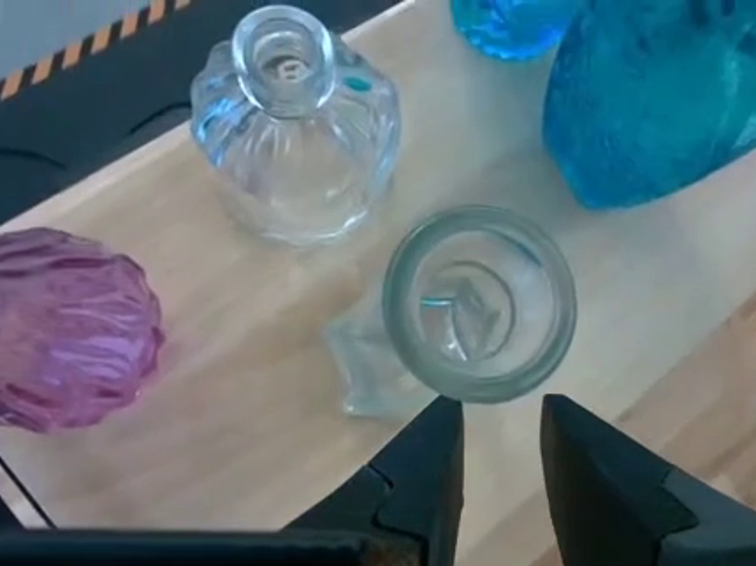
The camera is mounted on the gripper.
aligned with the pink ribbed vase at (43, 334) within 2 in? no
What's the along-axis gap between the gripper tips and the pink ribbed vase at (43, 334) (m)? Close to 0.039 m.
